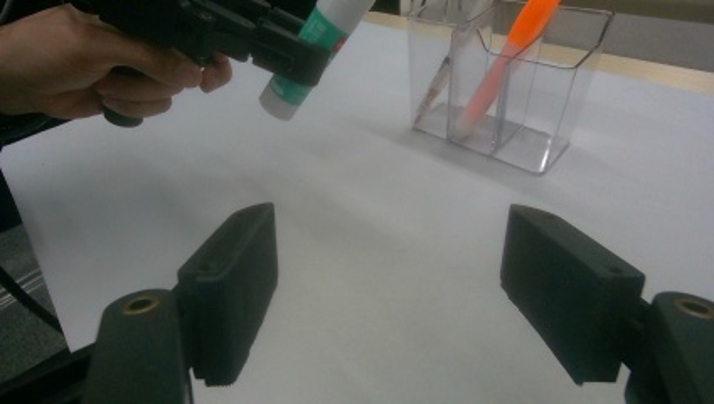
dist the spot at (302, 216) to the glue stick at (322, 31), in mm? 132
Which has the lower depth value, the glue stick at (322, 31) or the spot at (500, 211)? glue stick at (322, 31)
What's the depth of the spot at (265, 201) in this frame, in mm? 296
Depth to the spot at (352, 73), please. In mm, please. 447
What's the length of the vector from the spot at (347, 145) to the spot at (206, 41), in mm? 173
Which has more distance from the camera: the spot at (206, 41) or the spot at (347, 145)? spot at (347, 145)
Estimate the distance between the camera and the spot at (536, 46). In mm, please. 267
